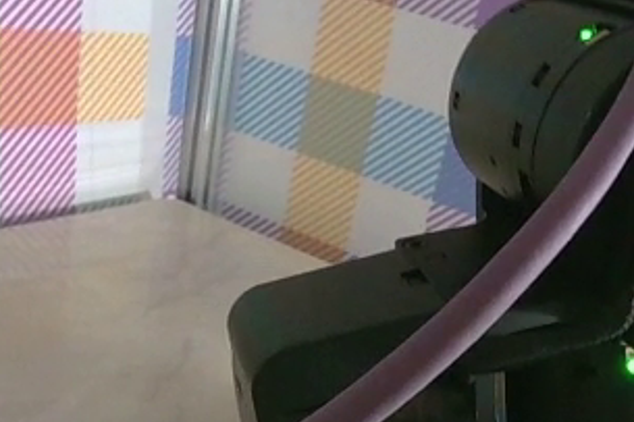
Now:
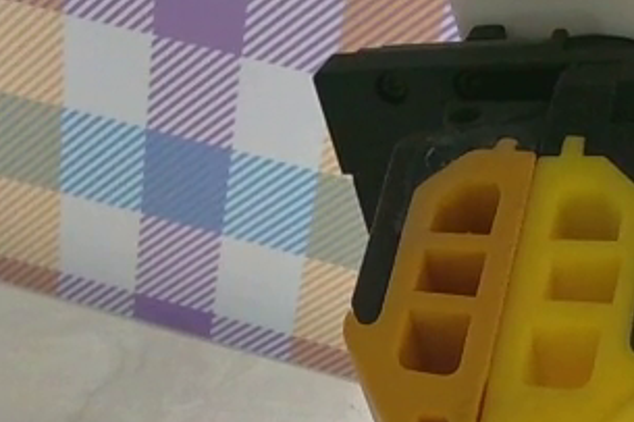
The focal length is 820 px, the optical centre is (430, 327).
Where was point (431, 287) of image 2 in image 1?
moved
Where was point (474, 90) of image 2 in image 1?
moved
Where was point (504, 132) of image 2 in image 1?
moved
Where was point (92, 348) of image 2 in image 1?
hidden
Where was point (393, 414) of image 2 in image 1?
moved
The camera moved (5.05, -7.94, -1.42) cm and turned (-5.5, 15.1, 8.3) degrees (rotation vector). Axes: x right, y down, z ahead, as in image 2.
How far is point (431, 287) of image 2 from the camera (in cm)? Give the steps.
Same point in image 1: it moved, so can't triangulate
Estimated depth ≈ 13.1 cm
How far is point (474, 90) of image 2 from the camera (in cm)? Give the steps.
Same point in image 1: it moved, so can't triangulate
Estimated depth ≈ 15.3 cm
